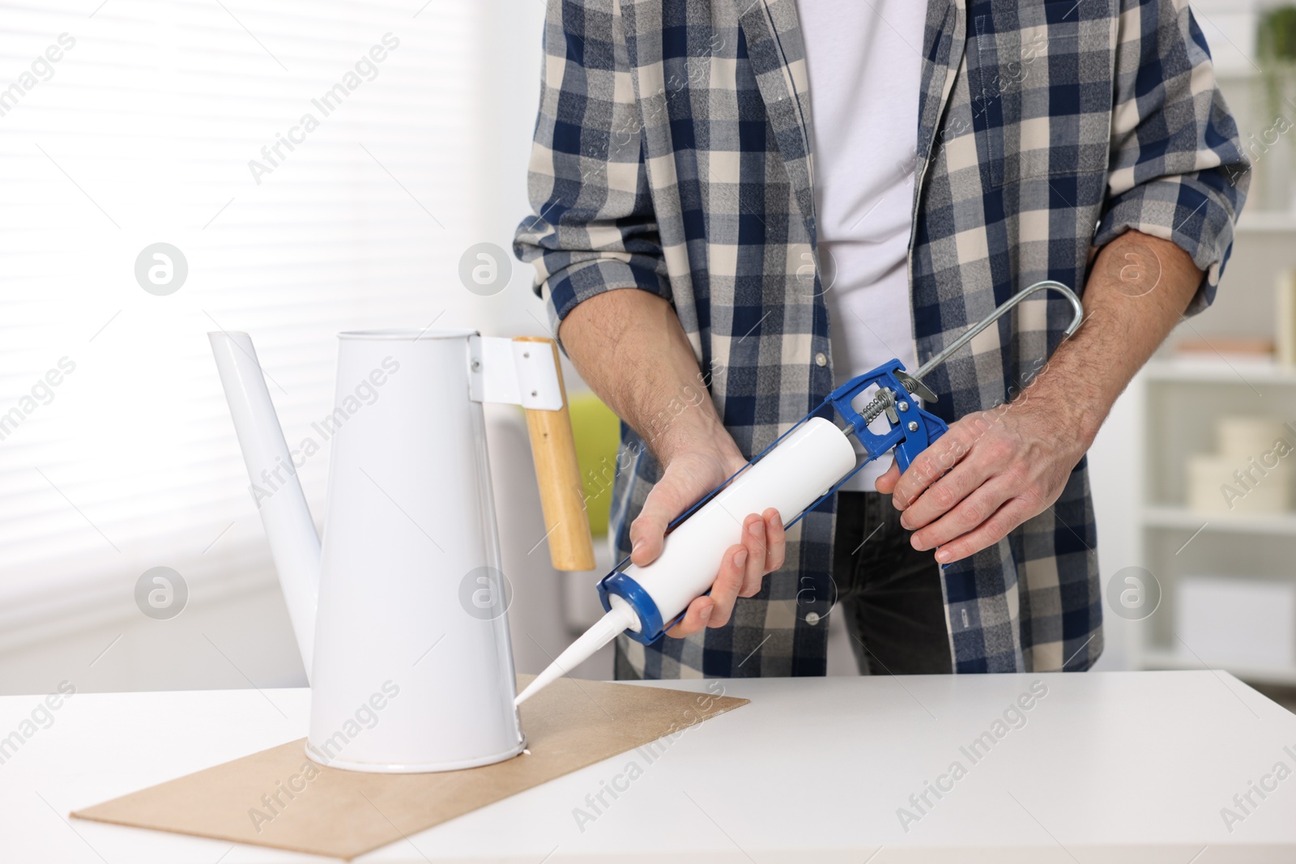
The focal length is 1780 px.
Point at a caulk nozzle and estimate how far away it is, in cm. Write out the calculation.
Location: (583, 648)
Endpoints: (513, 704), (632, 609)
Apparent size = √((632 − 513)² + (704 − 609)²) = 152 px
Real size ≈ 10.1 cm
Distance from the camera = focal length × real size ÷ apparent size = 1780 × 10.1 ÷ 152 = 118.3 cm
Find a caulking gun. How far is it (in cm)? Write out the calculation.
Location: (775, 487)
Endpoints: (518, 697), (1063, 285)
Apparent size = √((1063 − 518)² + (697 − 285)²) = 683 px
Real size ≈ 46.7 cm
Distance from the camera = focal length × real size ÷ apparent size = 1780 × 46.7 ÷ 683 = 121.7 cm
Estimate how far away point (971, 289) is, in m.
1.516
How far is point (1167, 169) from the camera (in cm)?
151.6
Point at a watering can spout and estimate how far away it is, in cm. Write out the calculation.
Location: (272, 482)
Endpoints: (231, 334), (309, 676)
Apparent size = √((309 − 231)² + (676 − 334)²) = 351 px
Real size ≈ 23.8 cm
Distance from the camera = focal length × real size ÷ apparent size = 1780 × 23.8 ÷ 351 = 120.7 cm
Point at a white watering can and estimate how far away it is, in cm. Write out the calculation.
Location: (407, 540)
Endpoints: (407, 330), (407, 770)
Apparent size = 770 − 330 = 440 px
Real size ≈ 28.1 cm
Distance from the camera = focal length × real size ÷ apparent size = 1780 × 28.1 ÷ 440 = 113.7 cm
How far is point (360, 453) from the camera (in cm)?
113.3
